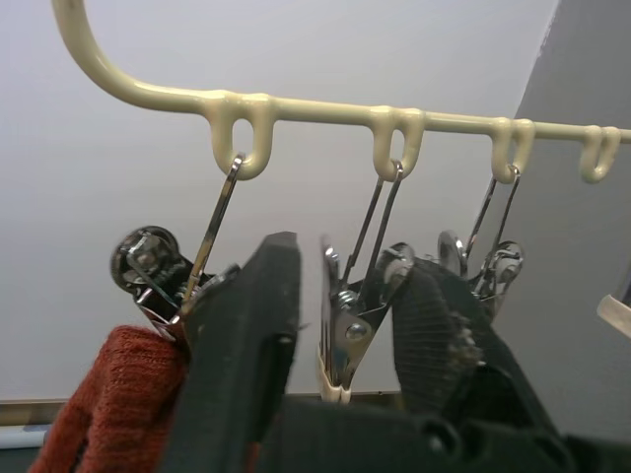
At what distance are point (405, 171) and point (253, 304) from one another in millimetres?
95

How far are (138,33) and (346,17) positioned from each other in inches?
12.06

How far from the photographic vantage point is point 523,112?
753 mm

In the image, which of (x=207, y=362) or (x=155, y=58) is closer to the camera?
(x=207, y=362)

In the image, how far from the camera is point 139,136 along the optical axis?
601 millimetres

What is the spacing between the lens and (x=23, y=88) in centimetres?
54.1

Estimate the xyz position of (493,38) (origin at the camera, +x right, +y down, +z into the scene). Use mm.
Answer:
(308, -343, 666)

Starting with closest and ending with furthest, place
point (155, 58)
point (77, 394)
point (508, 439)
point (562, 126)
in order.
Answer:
point (508, 439)
point (77, 394)
point (562, 126)
point (155, 58)

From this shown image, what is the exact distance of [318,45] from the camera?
0.604m

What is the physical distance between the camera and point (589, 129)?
7.76 inches

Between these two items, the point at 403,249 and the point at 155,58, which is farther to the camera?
the point at 155,58

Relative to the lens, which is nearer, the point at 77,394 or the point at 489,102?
the point at 77,394

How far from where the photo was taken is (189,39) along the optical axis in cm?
56.2

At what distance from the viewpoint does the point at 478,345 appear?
6.9cm

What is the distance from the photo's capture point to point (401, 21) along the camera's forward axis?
0.617 metres

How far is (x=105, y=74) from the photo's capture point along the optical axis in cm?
9.8

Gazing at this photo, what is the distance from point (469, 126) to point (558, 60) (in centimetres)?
69.2

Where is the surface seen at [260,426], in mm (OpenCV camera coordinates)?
(-9, 31, 64)

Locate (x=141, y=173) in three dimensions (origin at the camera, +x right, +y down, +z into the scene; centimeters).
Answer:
(-28.3, -10.1, 62.5)

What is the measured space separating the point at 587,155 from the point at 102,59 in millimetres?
206

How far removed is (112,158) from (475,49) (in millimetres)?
633

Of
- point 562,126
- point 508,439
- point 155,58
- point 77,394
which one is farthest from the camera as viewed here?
point 155,58

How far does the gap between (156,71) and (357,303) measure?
1.885 feet
